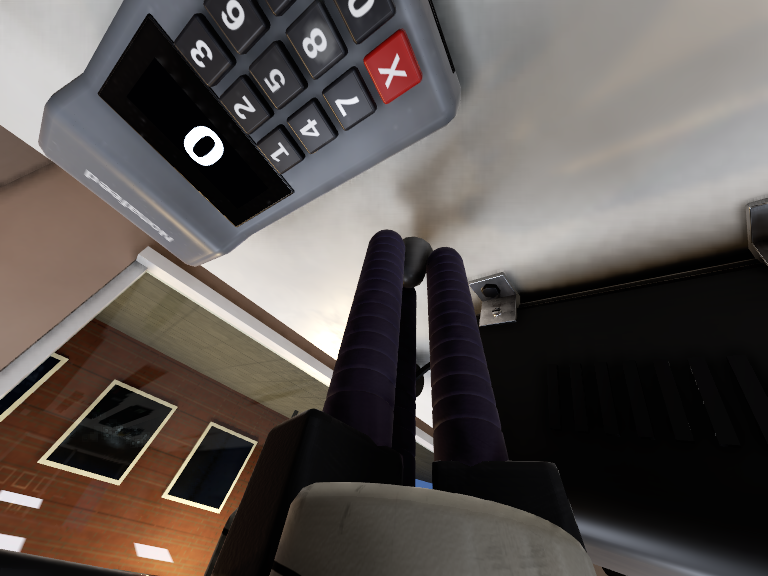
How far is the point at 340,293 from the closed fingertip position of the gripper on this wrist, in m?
0.11

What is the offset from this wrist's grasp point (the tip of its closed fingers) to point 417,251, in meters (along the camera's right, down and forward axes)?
(0.002, -0.003, -0.010)

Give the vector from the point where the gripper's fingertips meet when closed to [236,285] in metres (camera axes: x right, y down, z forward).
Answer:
(-0.164, 0.011, 0.143)

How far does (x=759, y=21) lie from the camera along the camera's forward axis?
0.07m

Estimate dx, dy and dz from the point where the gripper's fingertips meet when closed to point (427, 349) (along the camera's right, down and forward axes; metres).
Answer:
(0.027, 0.071, 0.119)

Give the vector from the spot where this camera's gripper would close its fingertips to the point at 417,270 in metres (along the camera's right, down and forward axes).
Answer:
(0.002, 0.006, -0.014)

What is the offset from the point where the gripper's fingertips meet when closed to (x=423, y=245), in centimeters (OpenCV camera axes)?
(0.6, -0.7, -0.6)

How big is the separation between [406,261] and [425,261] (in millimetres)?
10

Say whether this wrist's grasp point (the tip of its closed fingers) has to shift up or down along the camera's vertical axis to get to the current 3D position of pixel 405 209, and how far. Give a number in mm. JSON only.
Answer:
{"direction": "up", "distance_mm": 28}

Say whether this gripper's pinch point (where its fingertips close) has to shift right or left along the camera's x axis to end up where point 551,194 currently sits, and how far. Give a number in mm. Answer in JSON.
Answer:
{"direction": "right", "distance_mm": 58}

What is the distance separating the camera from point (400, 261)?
110 mm

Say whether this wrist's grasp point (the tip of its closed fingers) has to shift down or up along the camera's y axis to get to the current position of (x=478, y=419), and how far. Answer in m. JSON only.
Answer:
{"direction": "down", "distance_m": 0.044}

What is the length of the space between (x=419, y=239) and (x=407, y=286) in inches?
0.93

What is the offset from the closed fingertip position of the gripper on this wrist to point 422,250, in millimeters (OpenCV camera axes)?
(5, -4, -8)

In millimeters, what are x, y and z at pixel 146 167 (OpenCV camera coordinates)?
(-99, -50, 116)

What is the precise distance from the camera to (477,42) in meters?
0.09

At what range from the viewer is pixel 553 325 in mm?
140

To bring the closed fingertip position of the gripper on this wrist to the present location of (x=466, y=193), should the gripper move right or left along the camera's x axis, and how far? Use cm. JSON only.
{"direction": "right", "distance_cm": 2.5}

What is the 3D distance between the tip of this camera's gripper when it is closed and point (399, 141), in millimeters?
57
